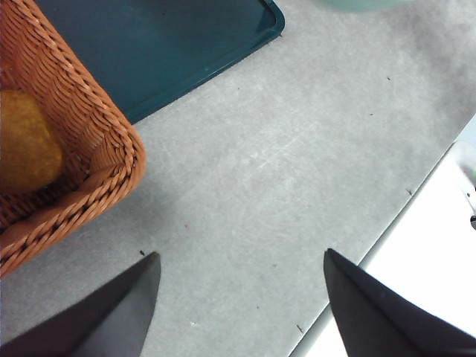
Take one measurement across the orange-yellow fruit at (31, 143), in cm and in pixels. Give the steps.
True span ≈ 6.7 cm
Edge pixels: (31, 97), (31, 191)
Span in pixels = 191 - 97 = 94 px
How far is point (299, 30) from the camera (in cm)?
42.7
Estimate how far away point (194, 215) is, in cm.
30.7
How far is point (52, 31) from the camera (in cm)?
24.7
